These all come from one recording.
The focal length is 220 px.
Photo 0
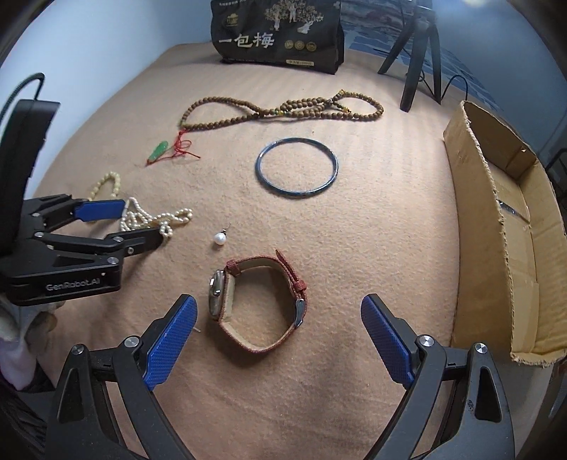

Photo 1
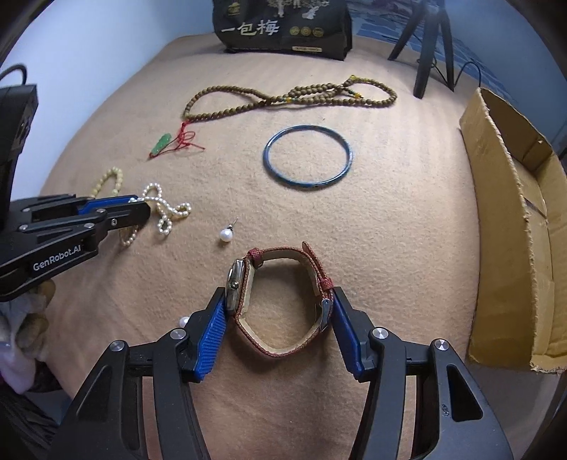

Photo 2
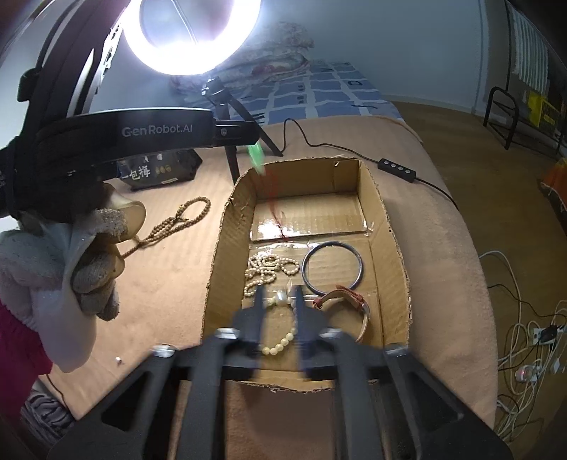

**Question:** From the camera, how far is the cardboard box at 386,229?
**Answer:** 201 mm

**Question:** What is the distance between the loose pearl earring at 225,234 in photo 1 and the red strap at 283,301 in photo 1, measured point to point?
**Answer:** 57 mm

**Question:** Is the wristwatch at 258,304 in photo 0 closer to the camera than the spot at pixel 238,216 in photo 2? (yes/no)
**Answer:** Yes

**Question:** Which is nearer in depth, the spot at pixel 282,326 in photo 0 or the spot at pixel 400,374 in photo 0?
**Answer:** The spot at pixel 400,374 in photo 0

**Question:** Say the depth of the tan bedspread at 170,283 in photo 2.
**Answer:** 284 mm

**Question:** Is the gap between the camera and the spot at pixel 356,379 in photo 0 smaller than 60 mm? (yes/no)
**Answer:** No

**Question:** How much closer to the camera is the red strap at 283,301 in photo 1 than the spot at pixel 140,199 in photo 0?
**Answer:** 54 mm

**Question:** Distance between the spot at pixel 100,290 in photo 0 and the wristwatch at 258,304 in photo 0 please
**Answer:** 100 mm

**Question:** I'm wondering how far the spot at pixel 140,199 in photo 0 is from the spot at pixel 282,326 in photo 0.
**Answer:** 172 mm

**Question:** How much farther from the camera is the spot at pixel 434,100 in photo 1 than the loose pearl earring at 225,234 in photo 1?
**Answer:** 52 mm

